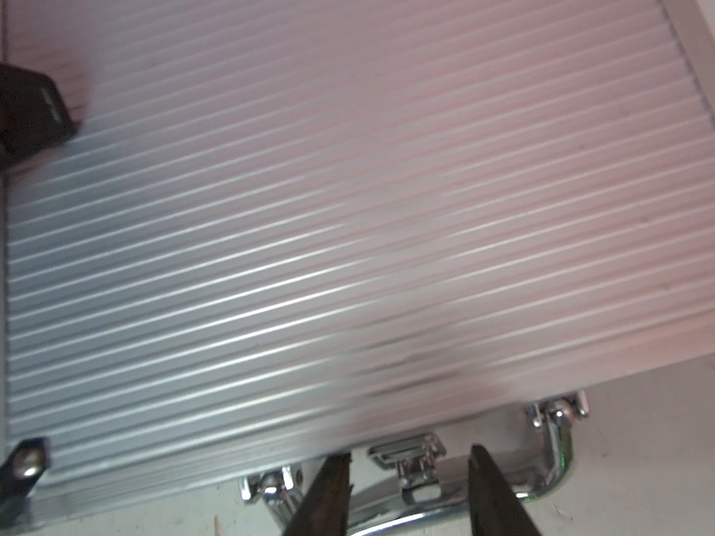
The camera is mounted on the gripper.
1. does the gripper need to shift right to line up with the handle at (553, 462)
(Y/N)
Y
2. Depth reading at the handle at (553, 462)? Roughly is fine. Write numbers in words.
thirteen centimetres
